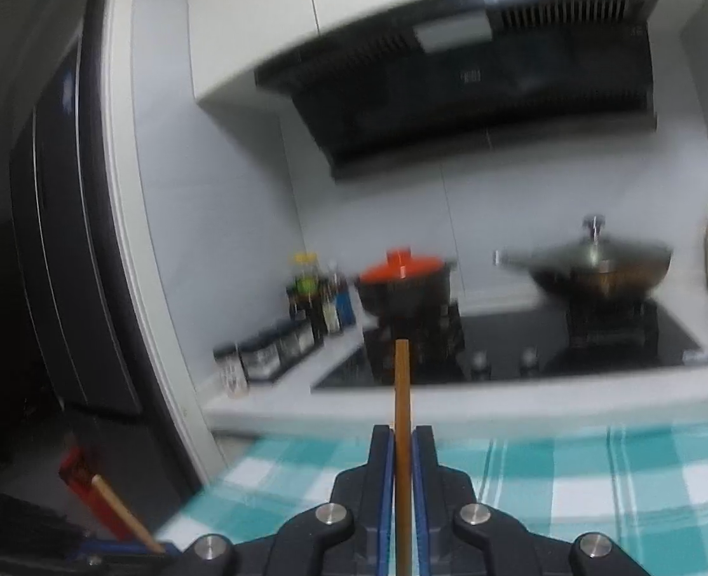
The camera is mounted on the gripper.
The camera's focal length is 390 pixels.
What is the true 3D distance from pixel (705,489) to pixel (300,497)? No need to be exact.

54cm

What depth would a depth sensor at the camera report for pixel (168,258)? No need to be exact.

78cm

Quick one: depth of pixel (317,348)? No need to be exact.

103cm

From this vantage point, how far off is pixel (438,230)? No need to be exact.

107cm

